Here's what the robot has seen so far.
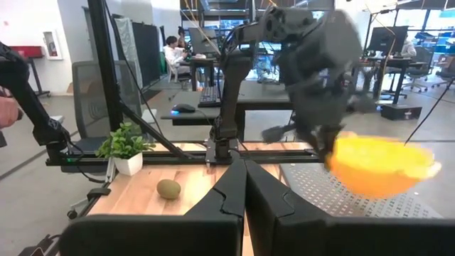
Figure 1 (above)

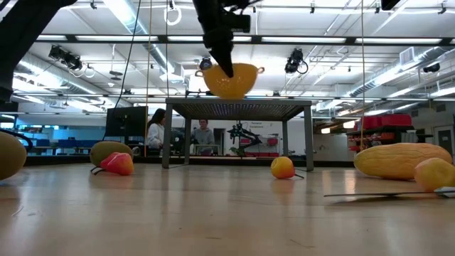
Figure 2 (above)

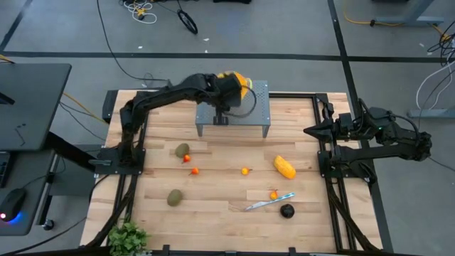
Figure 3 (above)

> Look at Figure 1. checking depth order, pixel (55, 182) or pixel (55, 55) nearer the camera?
Pixel (55, 182).
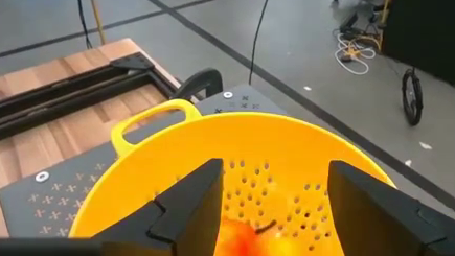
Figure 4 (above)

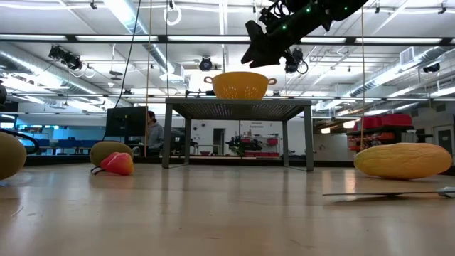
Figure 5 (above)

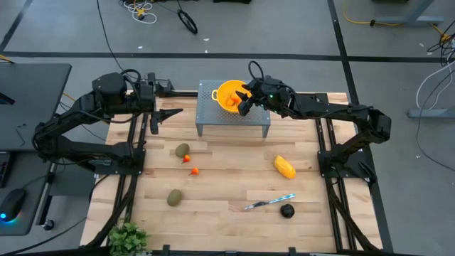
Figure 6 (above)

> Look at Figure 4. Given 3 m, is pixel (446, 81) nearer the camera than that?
Yes.
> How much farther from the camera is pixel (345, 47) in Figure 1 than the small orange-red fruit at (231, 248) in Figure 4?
0.11 m.
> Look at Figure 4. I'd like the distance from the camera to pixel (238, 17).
2.84 m.
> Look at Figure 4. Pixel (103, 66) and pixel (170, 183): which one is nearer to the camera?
Pixel (170, 183).
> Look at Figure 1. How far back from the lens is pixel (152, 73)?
6.30 m.
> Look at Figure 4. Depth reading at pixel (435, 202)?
1.42 m.
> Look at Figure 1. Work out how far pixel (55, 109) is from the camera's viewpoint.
4.32 m.
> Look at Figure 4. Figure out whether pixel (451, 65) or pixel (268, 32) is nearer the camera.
Pixel (451, 65).
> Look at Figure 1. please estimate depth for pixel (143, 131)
0.81 m.
